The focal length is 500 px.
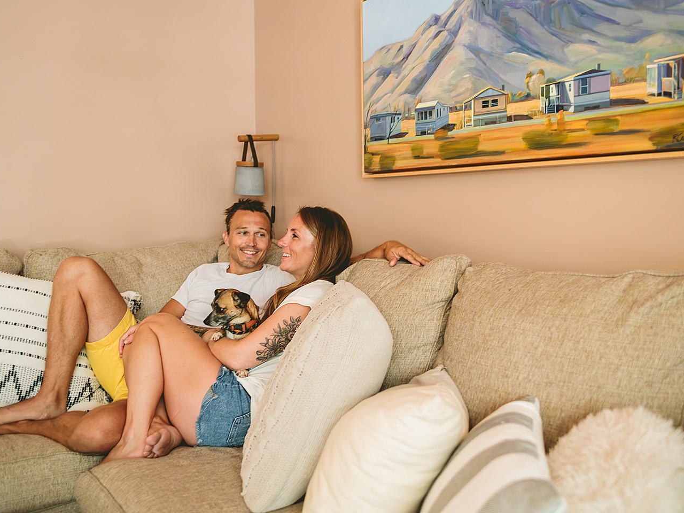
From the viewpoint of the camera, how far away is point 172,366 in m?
1.61

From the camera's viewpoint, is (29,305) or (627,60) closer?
(627,60)

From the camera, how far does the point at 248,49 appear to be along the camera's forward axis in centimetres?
314

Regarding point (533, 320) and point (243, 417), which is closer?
point (533, 320)

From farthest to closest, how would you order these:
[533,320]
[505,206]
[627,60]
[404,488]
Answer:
1. [505,206]
2. [627,60]
3. [533,320]
4. [404,488]

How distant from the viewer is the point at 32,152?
2.46 meters

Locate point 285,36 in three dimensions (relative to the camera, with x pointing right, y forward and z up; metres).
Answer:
(-0.33, 2.89, 1.27)

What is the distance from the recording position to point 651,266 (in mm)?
1456

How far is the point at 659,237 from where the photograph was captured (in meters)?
1.43

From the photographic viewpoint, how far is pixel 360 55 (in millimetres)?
2360

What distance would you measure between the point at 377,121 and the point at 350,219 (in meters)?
0.51

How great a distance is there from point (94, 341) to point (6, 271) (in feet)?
1.72

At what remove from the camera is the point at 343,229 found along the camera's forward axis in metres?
1.94

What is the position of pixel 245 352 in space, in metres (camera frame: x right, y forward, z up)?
(-0.30, 1.57, -0.30)

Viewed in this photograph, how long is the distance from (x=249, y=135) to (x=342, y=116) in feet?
2.02

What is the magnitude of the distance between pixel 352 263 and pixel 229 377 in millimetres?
651

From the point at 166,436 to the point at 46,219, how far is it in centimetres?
153

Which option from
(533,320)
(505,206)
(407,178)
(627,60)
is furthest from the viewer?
(407,178)

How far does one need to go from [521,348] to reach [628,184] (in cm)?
71

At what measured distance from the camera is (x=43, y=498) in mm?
1497

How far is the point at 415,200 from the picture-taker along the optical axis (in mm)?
2164

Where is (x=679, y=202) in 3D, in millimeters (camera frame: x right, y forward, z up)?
(956, 1394, 152)

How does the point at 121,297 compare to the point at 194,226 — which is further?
the point at 194,226
